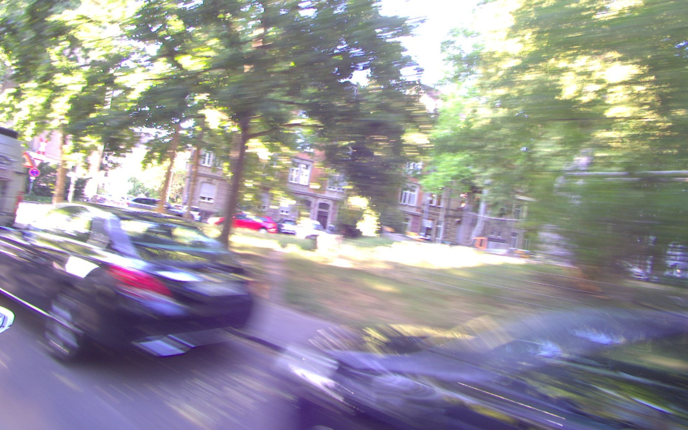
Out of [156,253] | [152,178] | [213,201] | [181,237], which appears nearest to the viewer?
[156,253]

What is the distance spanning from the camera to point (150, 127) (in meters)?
6.33

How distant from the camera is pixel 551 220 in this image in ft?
23.8

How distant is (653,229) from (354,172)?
5.56 meters

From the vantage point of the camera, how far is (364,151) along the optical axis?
278 inches

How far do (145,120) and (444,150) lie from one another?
17.5 ft

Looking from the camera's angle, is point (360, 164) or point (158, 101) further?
point (360, 164)

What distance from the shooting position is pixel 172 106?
232 inches

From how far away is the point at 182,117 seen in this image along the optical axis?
19.7 feet

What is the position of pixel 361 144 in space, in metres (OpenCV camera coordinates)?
(0.30, -1.52, 6.91)

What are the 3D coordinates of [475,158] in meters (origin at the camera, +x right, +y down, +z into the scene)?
(2.40, -1.18, 6.52)

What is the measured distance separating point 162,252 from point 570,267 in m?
7.76

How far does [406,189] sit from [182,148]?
2461 centimetres

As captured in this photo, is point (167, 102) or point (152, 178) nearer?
point (167, 102)

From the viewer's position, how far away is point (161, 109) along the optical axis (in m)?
5.92

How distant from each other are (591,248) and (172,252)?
745 centimetres

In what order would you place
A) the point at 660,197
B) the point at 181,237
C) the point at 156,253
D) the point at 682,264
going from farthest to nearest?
1. the point at 682,264
2. the point at 660,197
3. the point at 181,237
4. the point at 156,253

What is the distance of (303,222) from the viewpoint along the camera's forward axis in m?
13.1

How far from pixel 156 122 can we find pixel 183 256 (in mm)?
3756

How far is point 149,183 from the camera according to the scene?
75440mm

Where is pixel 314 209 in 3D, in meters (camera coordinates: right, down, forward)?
(-3.58, -1.65, 40.48)

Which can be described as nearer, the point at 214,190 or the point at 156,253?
the point at 156,253

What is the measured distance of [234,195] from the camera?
9.82m
